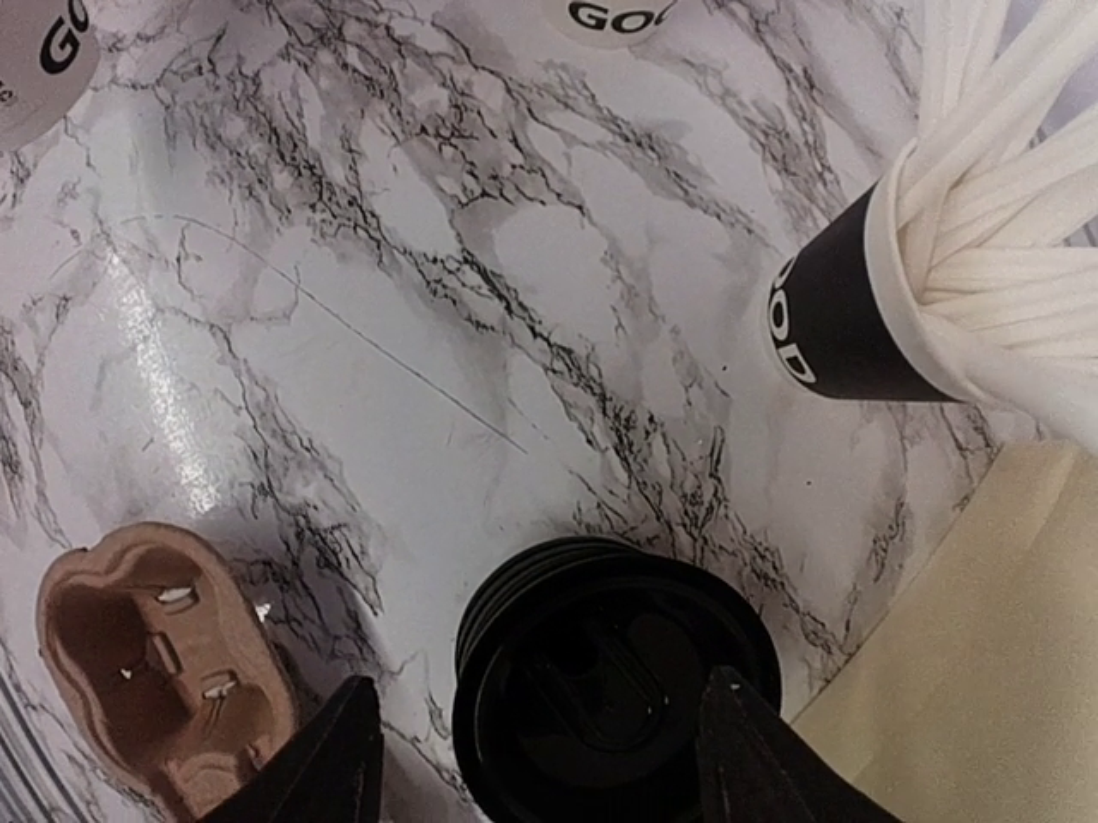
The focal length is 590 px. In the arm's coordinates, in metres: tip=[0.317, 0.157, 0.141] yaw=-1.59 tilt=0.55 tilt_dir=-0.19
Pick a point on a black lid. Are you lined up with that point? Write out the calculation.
Black lid: at (592, 642)
Going straight down, the gripper lands at: (517, 623)
Offset right in the image ~ 0.022 m
Offset up in the image ~ -0.011 m
Image right, in the arm's axes = (cos(yaw), sin(yaw)) = (cos(-1.59), sin(-1.59)) = (-0.019, -1.000)
Image up, in the arm's axes = (-sin(yaw), cos(yaw)) = (1.000, -0.019)
Move = offset right * image right + offset up * image up = 0.022 * (-0.019, -1.000) + (-0.011) * (1.000, -0.019) = (-0.011, -0.022) m
Goal = tip + move = (0.317, 0.157) + (-0.011, -0.022) = (0.306, 0.135) m
Distance to move = sqrt((-0.011)**2 + (-0.022)**2) = 0.025 m
Lined up (within 0.02 m)? 0.025 >= 0.02, so no
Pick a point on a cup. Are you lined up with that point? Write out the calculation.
Cup: at (608, 24)
Going straight down, the gripper lands at: (517, 623)
Offset right in the image ~ 0.044 m
Offset up in the image ~ 0.229 m
Image right, in the arm's axes = (cos(yaw), sin(yaw)) = (cos(-1.59), sin(-1.59)) = (-0.019, -1.000)
Image up, in the arm's axes = (-sin(yaw), cos(yaw)) = (1.000, -0.019)
Move = offset right * image right + offset up * image up = 0.044 * (-0.019, -1.000) + 0.229 * (1.000, -0.019) = (0.228, -0.048) m
Goal = tip + move = (0.317, 0.157) + (0.228, -0.048) = (0.545, 0.109) m
Distance to move = sqrt(0.228**2 + (-0.048)**2) = 0.233 m
Lined up (within 0.02 m)? 0.233 >= 0.02, so no
